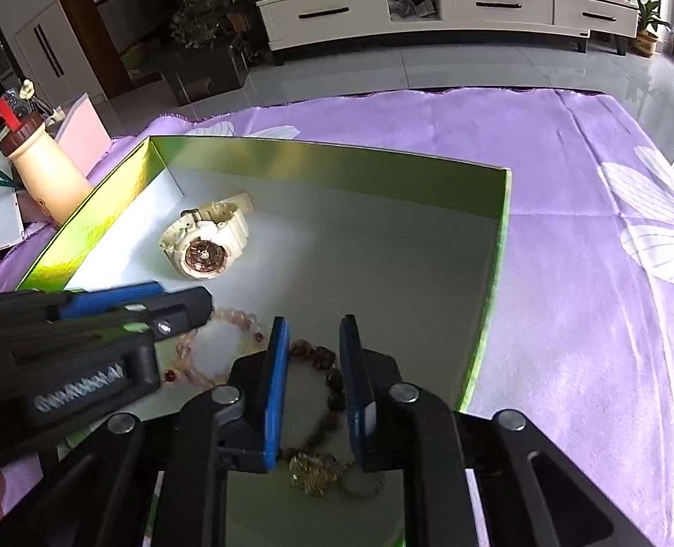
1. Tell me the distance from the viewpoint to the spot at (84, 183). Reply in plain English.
0.327 m from the camera.
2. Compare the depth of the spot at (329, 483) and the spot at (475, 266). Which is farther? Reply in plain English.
I think the spot at (475, 266).
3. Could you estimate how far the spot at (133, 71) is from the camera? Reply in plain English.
2.216 m, roughly.
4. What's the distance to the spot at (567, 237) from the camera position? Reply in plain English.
That's 0.210 m.
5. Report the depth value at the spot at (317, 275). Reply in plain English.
0.229 m, roughly.
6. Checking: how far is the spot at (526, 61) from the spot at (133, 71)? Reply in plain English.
approx 2.850 m
